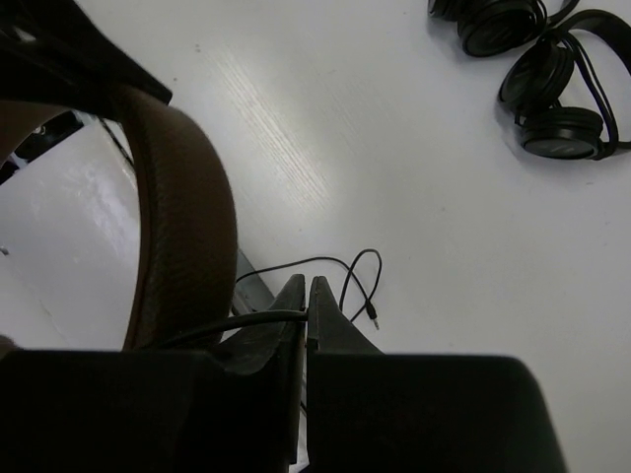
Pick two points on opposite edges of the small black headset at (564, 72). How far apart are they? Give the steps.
Physical size ≈ 13.1 cm
Endpoints: (564, 23), (564, 159)
Size in the image = 159 - 23 = 136 px
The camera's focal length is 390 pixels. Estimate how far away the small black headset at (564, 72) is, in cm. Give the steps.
Depth = focal length * physical size / size in the image = 390 * 13.1 / 136 = 37.6 cm
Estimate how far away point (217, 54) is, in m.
0.40
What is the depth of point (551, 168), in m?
0.41
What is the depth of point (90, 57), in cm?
10.1
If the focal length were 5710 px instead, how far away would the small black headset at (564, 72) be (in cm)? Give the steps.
Depth = focal length * physical size / size in the image = 5710 * 13.1 / 136 = 550.0 cm
